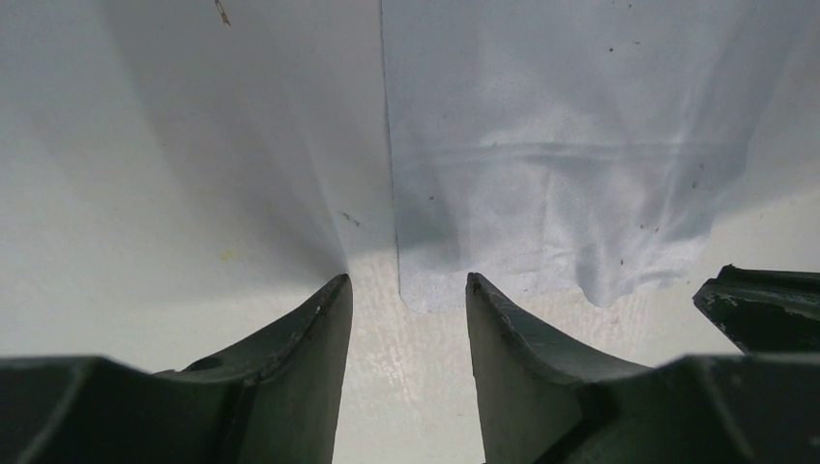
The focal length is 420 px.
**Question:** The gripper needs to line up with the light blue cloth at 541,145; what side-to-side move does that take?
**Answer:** Right: 45 mm.

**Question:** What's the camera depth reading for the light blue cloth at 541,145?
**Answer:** 139 mm.

